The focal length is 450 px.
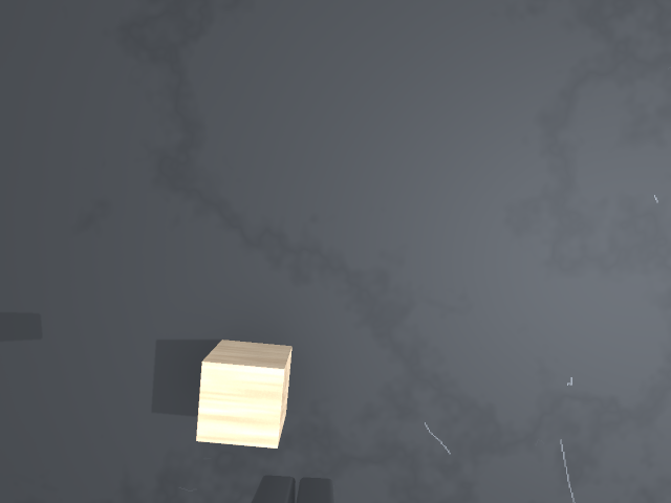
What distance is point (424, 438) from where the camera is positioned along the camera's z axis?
26.1 cm

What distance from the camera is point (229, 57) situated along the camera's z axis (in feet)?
0.804

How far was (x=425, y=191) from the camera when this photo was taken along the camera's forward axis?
0.822 feet

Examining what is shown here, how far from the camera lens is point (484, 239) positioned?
0.829ft

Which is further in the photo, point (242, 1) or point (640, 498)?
point (640, 498)

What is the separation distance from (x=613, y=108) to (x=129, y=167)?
268 mm

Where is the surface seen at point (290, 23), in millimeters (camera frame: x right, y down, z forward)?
(-24, -123, 244)

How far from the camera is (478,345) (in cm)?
25.7

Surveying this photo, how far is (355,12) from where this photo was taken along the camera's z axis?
0.243 m

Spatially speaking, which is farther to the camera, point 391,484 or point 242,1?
point 391,484

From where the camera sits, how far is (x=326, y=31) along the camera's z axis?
9.62 inches

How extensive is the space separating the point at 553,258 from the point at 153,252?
224mm

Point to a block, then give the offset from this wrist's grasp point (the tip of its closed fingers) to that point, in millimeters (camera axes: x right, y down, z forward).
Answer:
(243, 394), offset (-36, 13, 115)

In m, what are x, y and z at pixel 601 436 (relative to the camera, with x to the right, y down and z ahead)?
(0.154, 0.107, 0.261)

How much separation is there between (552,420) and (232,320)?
193 millimetres

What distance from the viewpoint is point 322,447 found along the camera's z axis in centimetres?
26.1

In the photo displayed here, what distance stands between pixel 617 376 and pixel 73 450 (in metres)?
0.316
